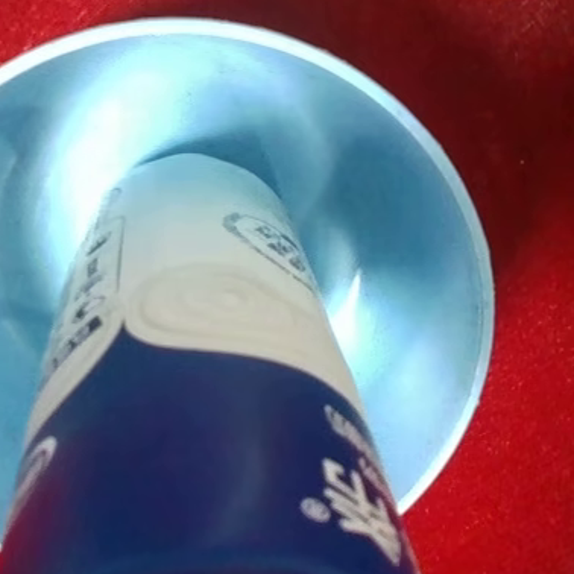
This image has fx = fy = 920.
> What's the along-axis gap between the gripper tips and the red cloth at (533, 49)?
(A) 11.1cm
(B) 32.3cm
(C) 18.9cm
(A) 11.1cm
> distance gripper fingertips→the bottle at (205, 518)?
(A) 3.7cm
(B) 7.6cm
(A) 3.7cm
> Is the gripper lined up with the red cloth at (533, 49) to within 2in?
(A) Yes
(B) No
(B) No
